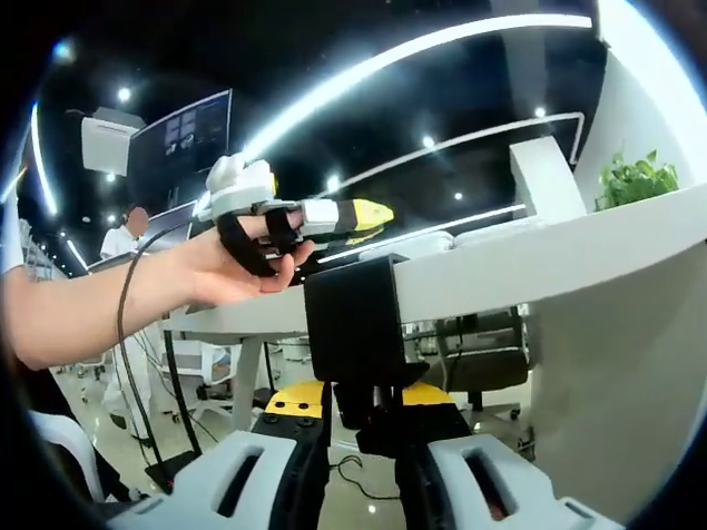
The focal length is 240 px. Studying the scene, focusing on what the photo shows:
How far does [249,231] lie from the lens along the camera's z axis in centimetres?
18.9

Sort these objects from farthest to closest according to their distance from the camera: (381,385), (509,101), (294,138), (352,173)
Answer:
(352,173) > (294,138) > (509,101) > (381,385)

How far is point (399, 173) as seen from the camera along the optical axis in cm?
358.8

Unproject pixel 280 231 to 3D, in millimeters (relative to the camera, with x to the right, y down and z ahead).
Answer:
(-65, -30, 199)

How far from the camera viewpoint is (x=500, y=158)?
117.02 inches

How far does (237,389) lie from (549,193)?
3.40 m

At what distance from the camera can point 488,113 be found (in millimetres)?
2179

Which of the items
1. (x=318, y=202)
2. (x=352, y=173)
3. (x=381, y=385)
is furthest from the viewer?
(x=352, y=173)

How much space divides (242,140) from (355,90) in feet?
5.34

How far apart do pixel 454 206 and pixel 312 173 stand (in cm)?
293.5

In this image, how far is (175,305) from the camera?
172 mm

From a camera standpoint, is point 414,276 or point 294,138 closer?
point 414,276

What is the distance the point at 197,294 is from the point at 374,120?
3064 mm

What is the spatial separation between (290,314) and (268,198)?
5.03 inches

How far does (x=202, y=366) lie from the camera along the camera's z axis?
108.8 centimetres

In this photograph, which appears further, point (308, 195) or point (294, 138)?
point (308, 195)

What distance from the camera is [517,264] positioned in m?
0.07

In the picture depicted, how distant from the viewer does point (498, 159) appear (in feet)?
9.90

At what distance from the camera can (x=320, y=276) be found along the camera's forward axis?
4.38 inches

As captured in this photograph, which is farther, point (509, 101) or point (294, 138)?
point (294, 138)

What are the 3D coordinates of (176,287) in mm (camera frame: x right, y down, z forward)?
(-161, 20, 169)

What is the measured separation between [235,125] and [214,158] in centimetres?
237.5

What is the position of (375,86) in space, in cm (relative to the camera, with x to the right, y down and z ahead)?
(21.8, -199.2, 206.3)
